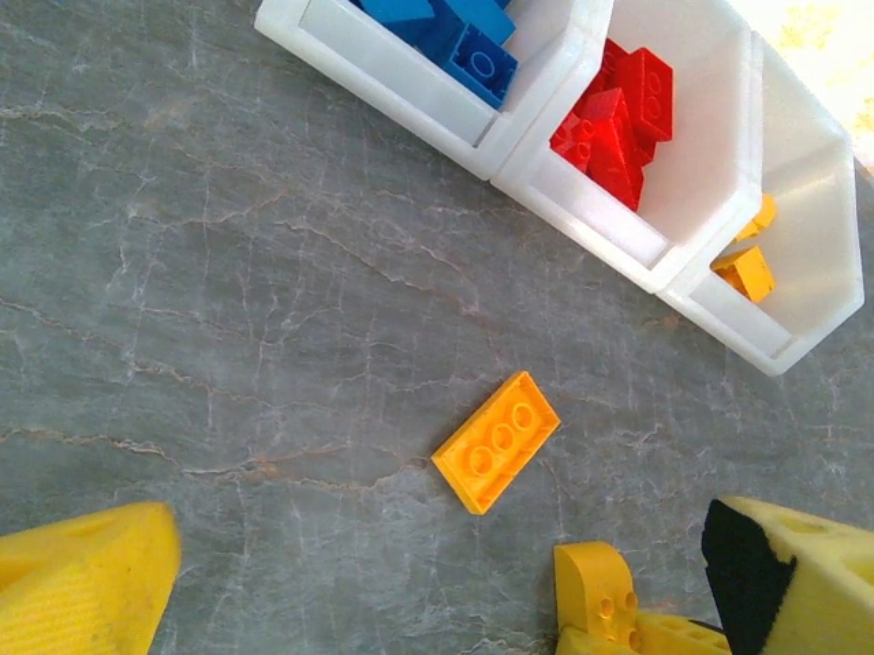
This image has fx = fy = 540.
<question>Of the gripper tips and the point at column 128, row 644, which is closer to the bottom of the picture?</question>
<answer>the point at column 128, row 644</answer>
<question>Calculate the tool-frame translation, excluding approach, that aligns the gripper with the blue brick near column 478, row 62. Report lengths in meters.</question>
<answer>right: 0.018; up: 0.076</answer>
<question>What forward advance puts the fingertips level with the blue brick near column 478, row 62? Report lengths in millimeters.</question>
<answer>216</answer>
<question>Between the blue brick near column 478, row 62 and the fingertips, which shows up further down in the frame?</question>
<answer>the fingertips</answer>
